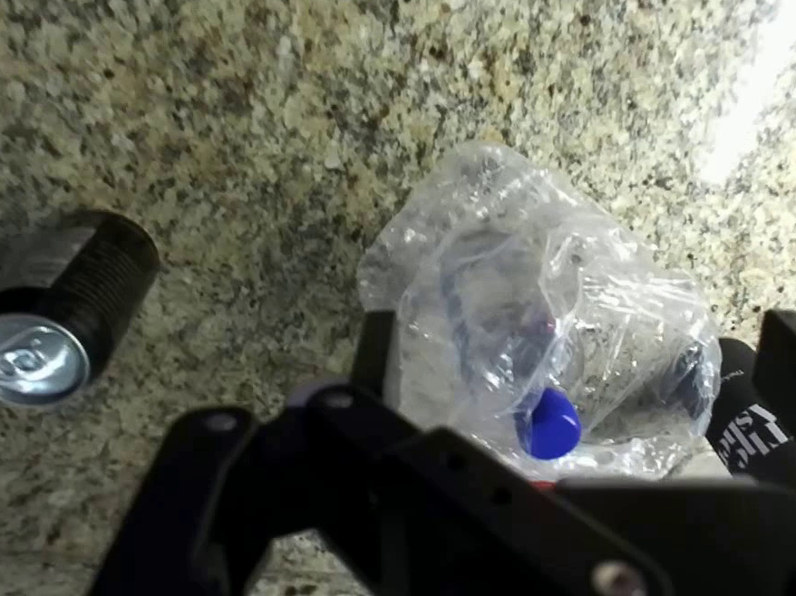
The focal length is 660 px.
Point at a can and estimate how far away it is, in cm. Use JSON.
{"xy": [104, 280], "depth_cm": 35.3}
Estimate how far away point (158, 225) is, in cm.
42.1
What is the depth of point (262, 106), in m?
0.396
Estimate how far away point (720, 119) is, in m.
0.445
